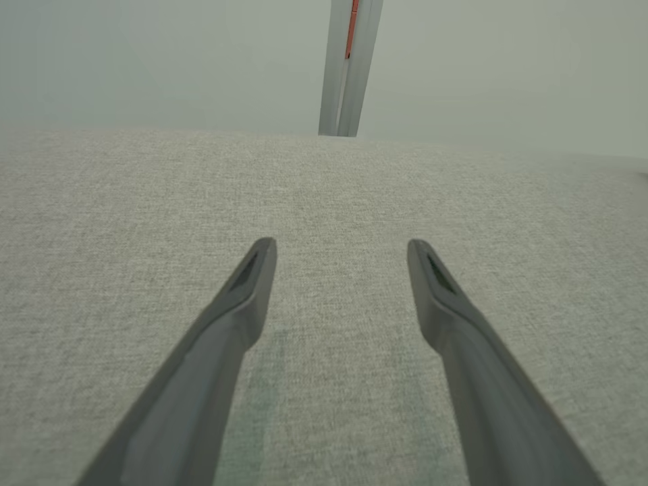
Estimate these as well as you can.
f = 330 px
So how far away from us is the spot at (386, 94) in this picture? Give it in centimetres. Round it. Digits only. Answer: 58
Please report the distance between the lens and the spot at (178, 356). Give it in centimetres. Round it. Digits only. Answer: 7
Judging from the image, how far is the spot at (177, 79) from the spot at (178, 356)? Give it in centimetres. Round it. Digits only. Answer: 56
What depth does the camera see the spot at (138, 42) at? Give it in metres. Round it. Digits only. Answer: 0.47
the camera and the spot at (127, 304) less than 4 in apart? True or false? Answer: false
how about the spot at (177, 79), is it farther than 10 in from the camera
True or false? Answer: true
